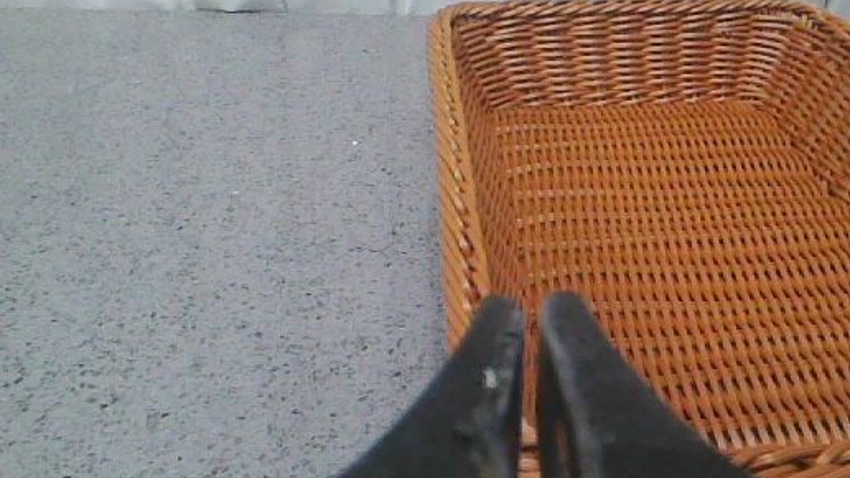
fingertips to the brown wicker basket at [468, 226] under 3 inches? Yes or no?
no
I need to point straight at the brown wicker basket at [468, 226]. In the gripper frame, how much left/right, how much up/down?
left by 0.7 inches, then down by 2.0 inches
